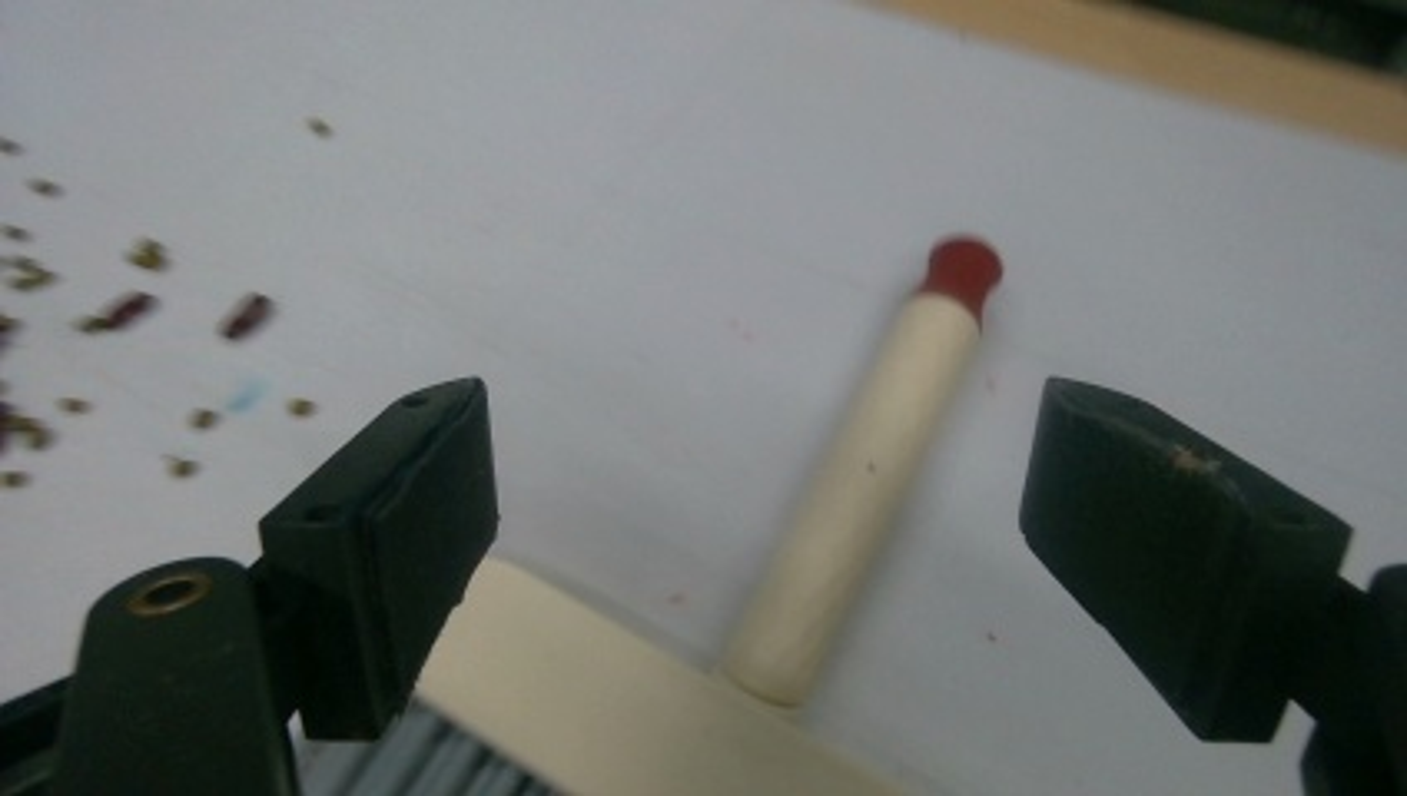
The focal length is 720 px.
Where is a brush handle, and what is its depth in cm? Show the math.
Location: (864, 482)
Edges: (830, 449), (910, 489)
Size in pixels = sqrt((910 - 830)^2 + (489 - 449)^2) = 89 px
True size: about 2.4 cm
Depth = focal length * true size / size in pixels = 720 * 2.4 / 89 = 19.4 cm
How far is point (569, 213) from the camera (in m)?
0.251
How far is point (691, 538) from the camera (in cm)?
18.8
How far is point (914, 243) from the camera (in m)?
0.253
